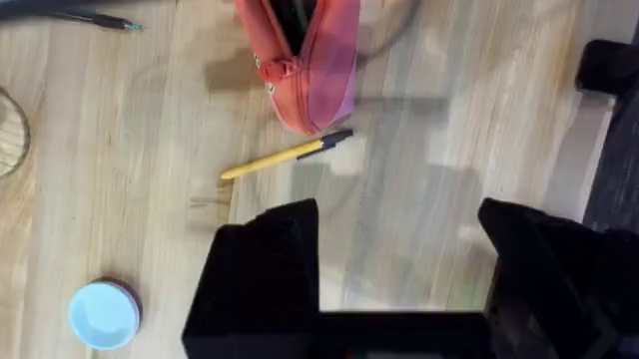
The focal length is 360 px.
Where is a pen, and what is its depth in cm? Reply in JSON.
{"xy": [326, 143], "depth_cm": 37.4}
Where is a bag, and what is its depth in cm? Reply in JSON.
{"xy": [305, 60], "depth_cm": 28.6}
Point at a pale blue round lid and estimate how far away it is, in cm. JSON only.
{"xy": [103, 307], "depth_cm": 41.1}
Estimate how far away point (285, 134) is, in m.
0.383
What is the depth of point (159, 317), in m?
0.418
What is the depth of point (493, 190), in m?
0.370
